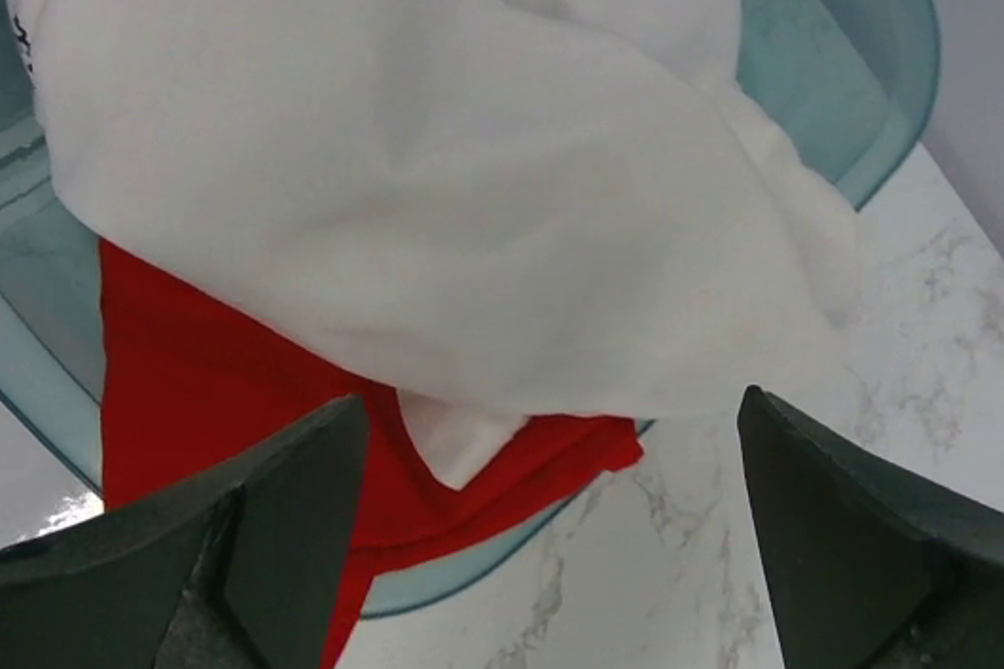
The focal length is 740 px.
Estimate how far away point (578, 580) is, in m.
0.325
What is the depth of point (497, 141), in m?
0.195
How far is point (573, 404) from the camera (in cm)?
23.2
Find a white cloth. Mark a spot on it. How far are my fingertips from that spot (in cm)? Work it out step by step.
Where the fingertips would meet: at (549, 415), depth: about 14.9 cm
White cloth: at (453, 186), depth: about 19.5 cm
Ahead = object depth - fingertip depth = 19.5 - 14.9 = 4.6 cm
Right of the fingertips: about -2.6 cm
Down from the fingertips: about -5.4 cm
Distance = sqrt(ahead^2 + right^2 + down^2) = sqrt(4.6^2 + (-2.6)^2 + (-5.4)^2) = 7.6 cm
